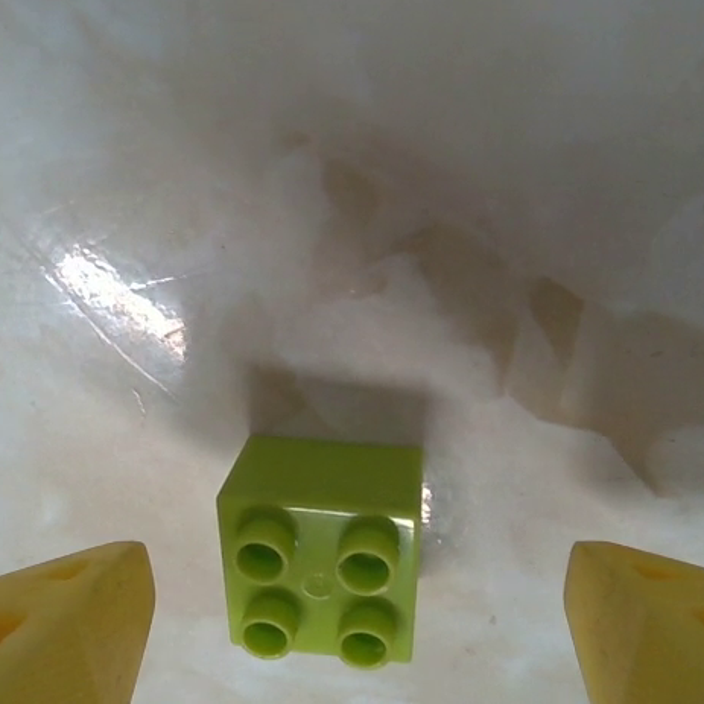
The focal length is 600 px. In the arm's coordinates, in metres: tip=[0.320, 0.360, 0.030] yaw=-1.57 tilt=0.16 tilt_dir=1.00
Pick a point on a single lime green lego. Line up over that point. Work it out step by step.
Single lime green lego: at (321, 549)
Going straight down, the gripper lands at: (360, 571)
Error right in the image ≈ -0.006 m
Error up in the image ≈ 0.004 m
Image right, in the arm's axes = (cos(yaw), sin(yaw)) = (cos(-1.57), sin(-1.57)) = (0.001, -1.000)
Image up, in the arm's axes = (-sin(yaw), cos(yaw)) = (1.000, 0.001)
Move = error right × image right + error up × image up = -0.006 × (0.001, -1.000) + 0.004 × (1.000, 0.001) = (0.004, 0.006) m
Goal = tip + move = (0.320, 0.360) + (0.004, 0.006) = (0.324, 0.366) m
Length of the move = √(0.004² + 0.006²) = 0.007 m
Lined up to begin with (within 0.02 m)? 0.007 < 0.02, so yes
